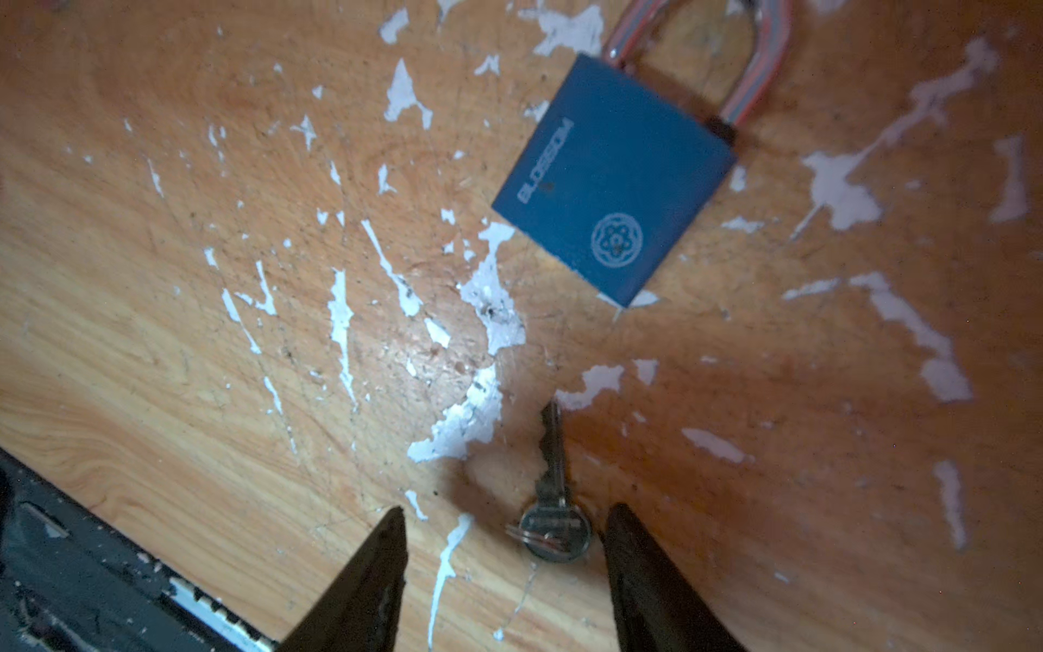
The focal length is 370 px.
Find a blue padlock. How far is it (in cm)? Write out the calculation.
Pixel: (617, 173)
Endpoints: (554, 97), (715, 190)
Span in the image = √((715 - 554)² + (190 - 97)²) = 186 px
Real span ≈ 3.7 cm
Distance from the camera = focal length × real span / span in the image = 370 × 3.7 / 186 = 7.4 cm
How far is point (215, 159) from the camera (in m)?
0.12
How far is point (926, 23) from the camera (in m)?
0.07
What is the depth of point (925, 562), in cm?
8.1
